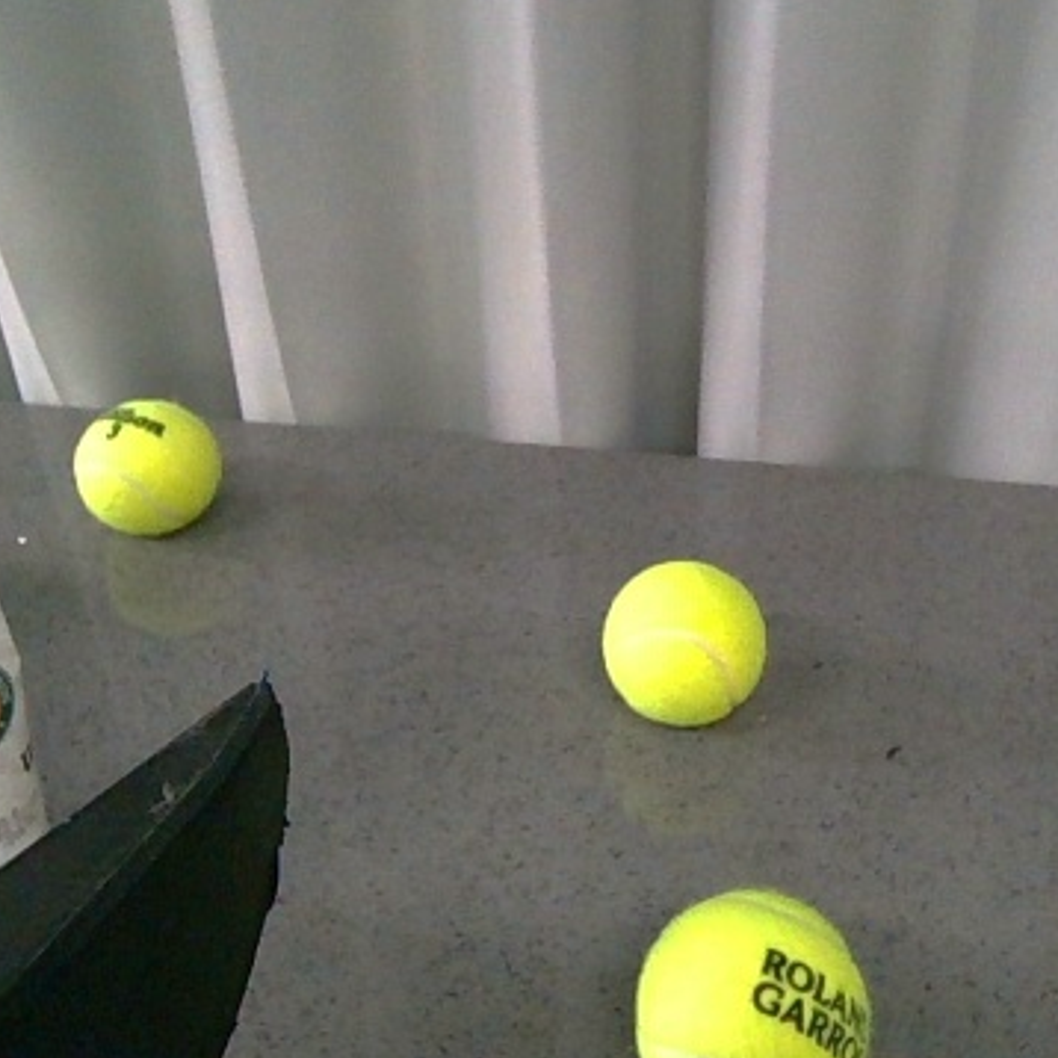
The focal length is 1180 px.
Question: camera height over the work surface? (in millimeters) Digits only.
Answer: 342

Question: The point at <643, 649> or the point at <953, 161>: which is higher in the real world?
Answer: point at <953, 161>

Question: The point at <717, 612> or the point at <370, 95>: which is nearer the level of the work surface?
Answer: point at <717, 612>

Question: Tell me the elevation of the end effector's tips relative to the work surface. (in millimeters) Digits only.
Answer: 273

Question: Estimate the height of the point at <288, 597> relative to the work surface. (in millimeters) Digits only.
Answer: 0

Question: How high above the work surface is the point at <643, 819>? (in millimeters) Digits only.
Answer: 0

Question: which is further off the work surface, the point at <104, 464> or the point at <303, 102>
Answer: point at <303, 102>

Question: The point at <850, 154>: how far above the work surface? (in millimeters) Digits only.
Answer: 180

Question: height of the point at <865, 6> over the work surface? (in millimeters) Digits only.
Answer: 253

